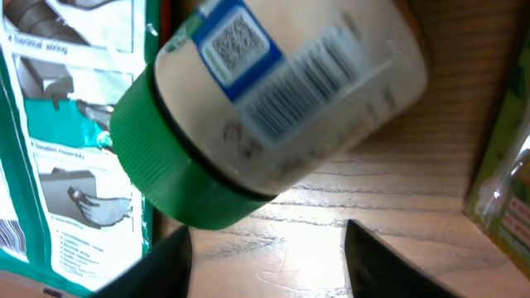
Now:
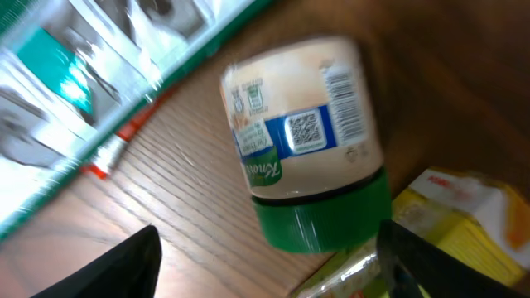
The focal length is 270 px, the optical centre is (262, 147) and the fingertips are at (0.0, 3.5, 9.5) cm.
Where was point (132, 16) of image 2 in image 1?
[69, 20]
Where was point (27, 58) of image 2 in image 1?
[38, 132]
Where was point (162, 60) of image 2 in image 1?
[131, 42]
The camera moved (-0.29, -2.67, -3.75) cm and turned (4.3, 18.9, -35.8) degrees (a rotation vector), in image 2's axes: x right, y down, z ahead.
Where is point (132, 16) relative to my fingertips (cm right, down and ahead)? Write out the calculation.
Same point in image 1: (69, 20)
Lens distortion: small
Corrected for the turn = (69, 20) rotated by (-4.3, -18.9, 35.8) degrees = (64, -125)
Shift in y = -125 - 16 = -141 px
Pixels from centre = -125 - 147 = -272 px
Depth = (focal length * move down - pixels from centre * move ahead) / shift = (270 * (-2.67) - (-272) * (-3.75)) / (-141) = (-720.9 - 1020) / (-141) = -1740.9 / (-141) = 12.3 cm
Right of the camera: about -6.0 cm
Down from the camera: about -6.1 cm
From the fingertips = (right, down, depth) - fingertips = (-6.0, -6.1, 12.3) - (0.0, 3.5, 9.5) = (-6.0, -9.6, 2.8) cm
Would the fingertips close on that exact spot? no
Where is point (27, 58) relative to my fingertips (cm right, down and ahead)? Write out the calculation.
Same point in image 1: (38, 132)
Lens distortion: small
Corrected for the turn = (38, 132) rotated by (-4.3, -18.9, 35.8) degrees = (-84, -63)
Shift in y = -63 - 58 = -121 px
Pixels from centre = -63 - 147 = -210 px
Depth = (focal length * move down - pixels from centre * move ahead) / shift = (270 * (-2.67) - (-210) * (-3.75)) / (-121) = (-720.9 - 787.5) / (-121) = -1508.4 / (-121) = 12.5 cm
Right of the camera = (x - centre x) * depth / focal length = (27 - 262) * 12.5 / 270 = -10.9 cm
Down from the camera = (y - centre y) * depth / focal length = (58 - 147) * 12.5 / 270 = -4.1 cm
From the fingertips = (right, down, depth) - fingertips = (-10.9, -4.1, 12.5) - (0.0, 3.5, 9.5) = (-10.9, -7.6, 3.0) cm
Would the fingertips close on that exact spot? no
